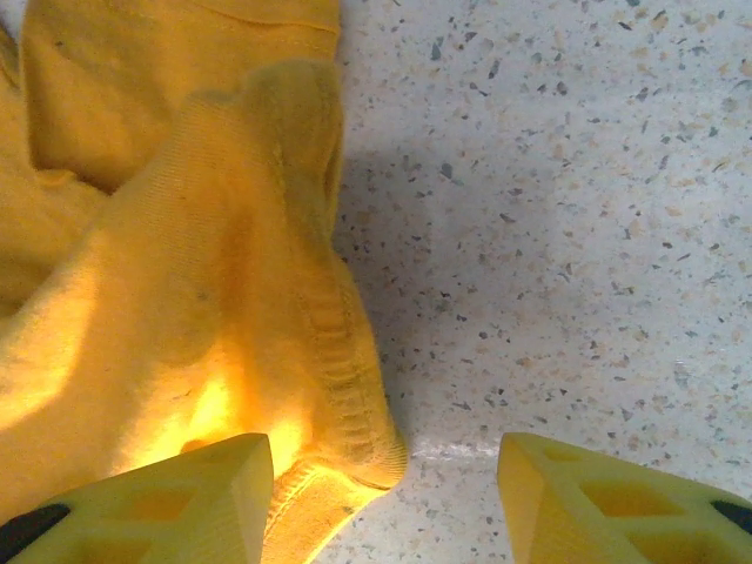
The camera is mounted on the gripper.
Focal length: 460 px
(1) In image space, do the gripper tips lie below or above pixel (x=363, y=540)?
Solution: Above.
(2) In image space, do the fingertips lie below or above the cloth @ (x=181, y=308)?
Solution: Below.
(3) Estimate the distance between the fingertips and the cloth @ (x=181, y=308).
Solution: 52 mm.
